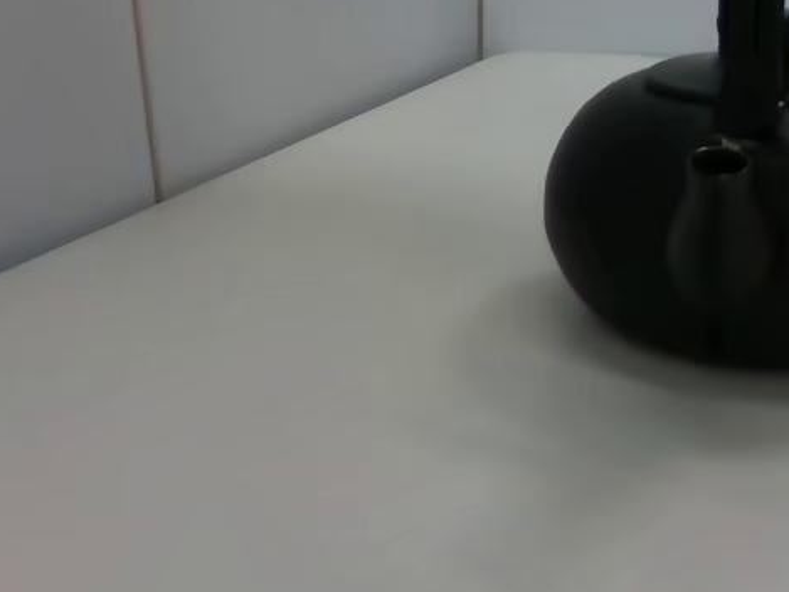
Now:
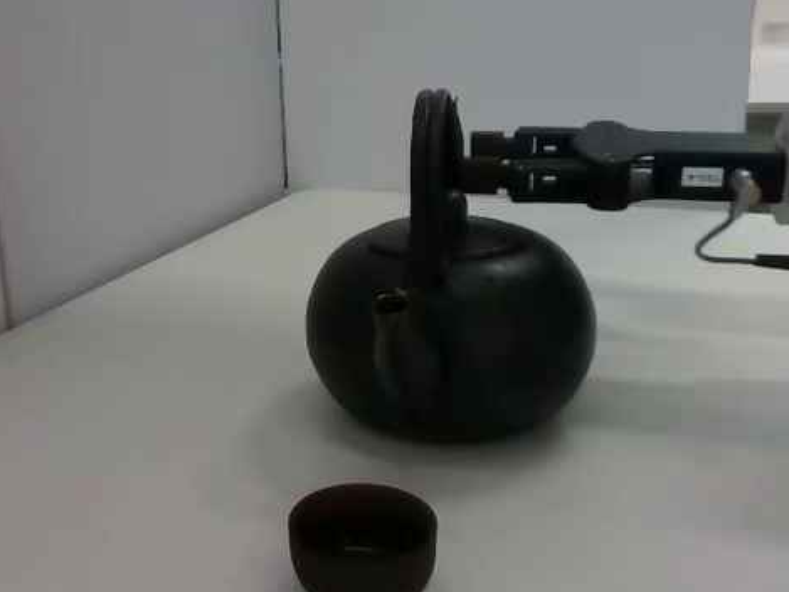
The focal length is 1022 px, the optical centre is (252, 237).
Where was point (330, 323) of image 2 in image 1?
[587, 196]
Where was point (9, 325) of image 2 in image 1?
[158, 197]
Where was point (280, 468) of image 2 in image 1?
[509, 389]
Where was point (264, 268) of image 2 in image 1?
[461, 139]
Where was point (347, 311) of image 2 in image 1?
[615, 179]
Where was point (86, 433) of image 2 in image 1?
[249, 328]
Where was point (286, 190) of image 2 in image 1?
[482, 54]
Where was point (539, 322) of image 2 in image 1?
out of view
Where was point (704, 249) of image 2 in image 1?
out of view
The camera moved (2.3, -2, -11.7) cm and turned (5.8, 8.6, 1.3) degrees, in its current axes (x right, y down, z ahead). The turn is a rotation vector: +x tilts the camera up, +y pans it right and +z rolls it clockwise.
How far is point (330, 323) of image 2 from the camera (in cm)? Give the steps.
Match in image 1: (587, 196)
Lens distortion: small
Corrected for the turn = (587, 196) rotated by (-5.8, -8.6, -1.3) degrees = (424, 294)
Shift in x = 424 - 330 = 94 px
Pixels from centre = 424 - 252 = 172 px
Depth = (focal length · move right - pixels from centre · move ahead) / shift = (1022 · 2.3 - 172 · (-11.7)) / 94 = (2350.6 - (-2012.4)) / 94 = 4363 / 94 = 46.4 cm
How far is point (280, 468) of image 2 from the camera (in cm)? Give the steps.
Match in image 1: (509, 389)
Lens distortion: small
Corrected for the turn = (509, 389) rotated by (-5.8, -8.6, -1.3) degrees = (359, 487)
Shift in x = 359 - 280 = 79 px
Pixels from centre = 359 - 252 = 107 px
Depth = (focal length · move right - pixels from centre · move ahead) / shift = (1022 · 2.3 - 107 · (-11.7)) / 79 = (2350.6 - (-1251.9)) / 79 = 3602.5 / 79 = 45.6 cm
